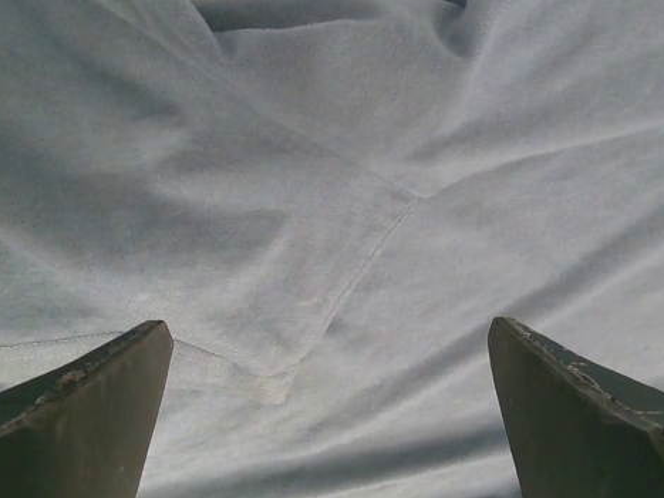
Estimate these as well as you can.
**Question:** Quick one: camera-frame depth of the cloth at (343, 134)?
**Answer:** 18.7 cm.

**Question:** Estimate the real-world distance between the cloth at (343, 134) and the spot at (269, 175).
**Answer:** 2.8 cm.

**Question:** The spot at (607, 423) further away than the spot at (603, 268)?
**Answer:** No.

